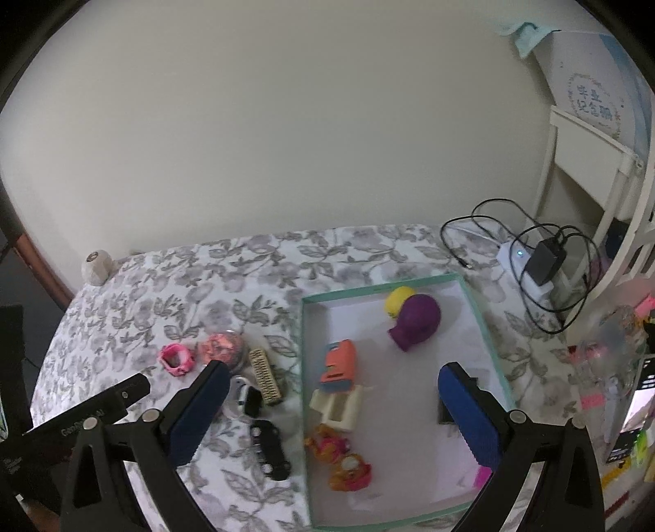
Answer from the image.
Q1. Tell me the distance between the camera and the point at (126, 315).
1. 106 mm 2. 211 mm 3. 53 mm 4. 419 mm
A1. 4. 419 mm

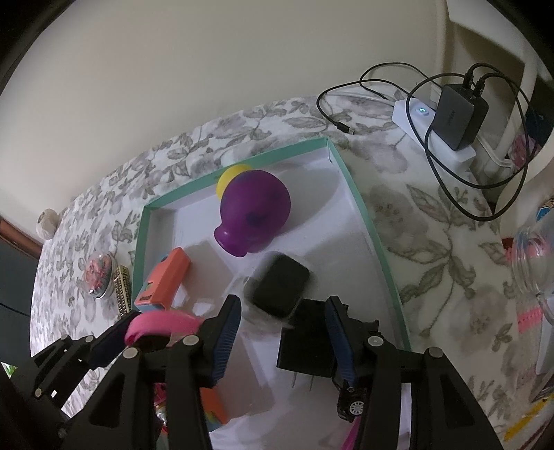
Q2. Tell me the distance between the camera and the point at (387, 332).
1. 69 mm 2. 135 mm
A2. 2. 135 mm

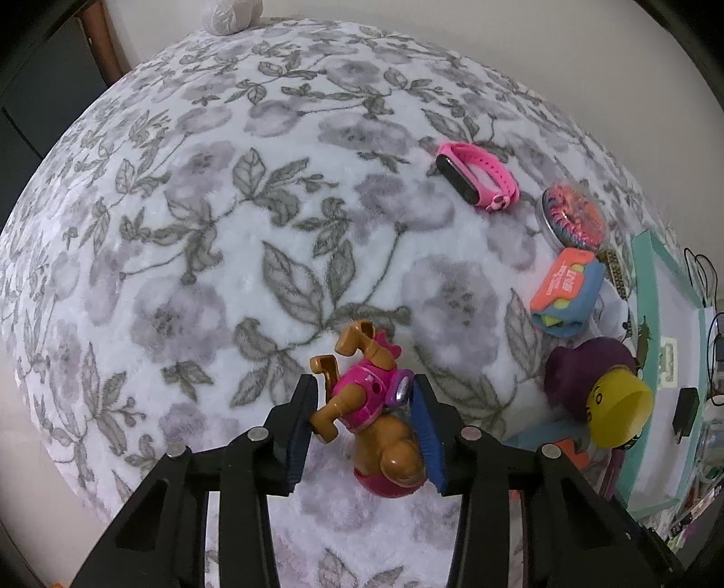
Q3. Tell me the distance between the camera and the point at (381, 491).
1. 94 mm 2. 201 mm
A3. 1. 94 mm

